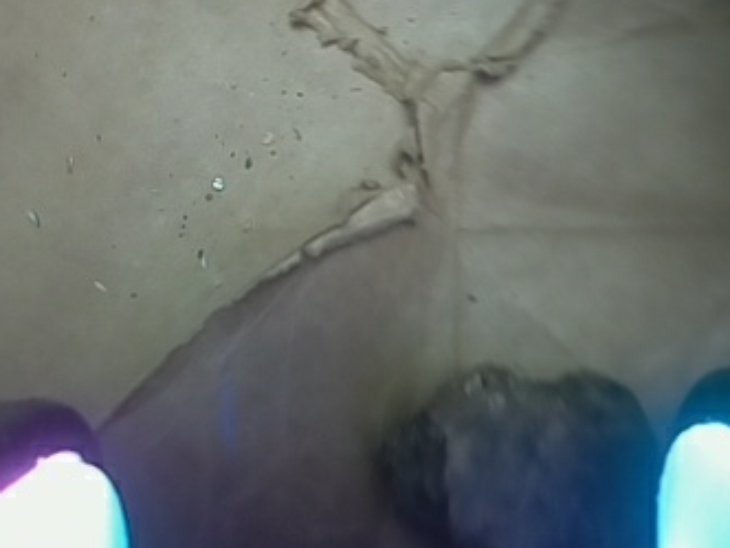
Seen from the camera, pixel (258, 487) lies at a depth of 10.6 cm.
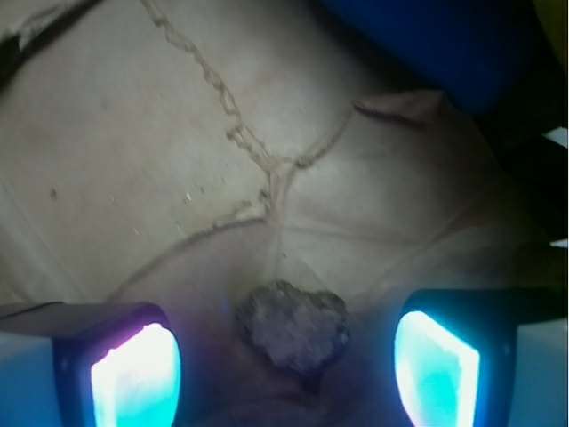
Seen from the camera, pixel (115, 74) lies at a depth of 10.9 cm.
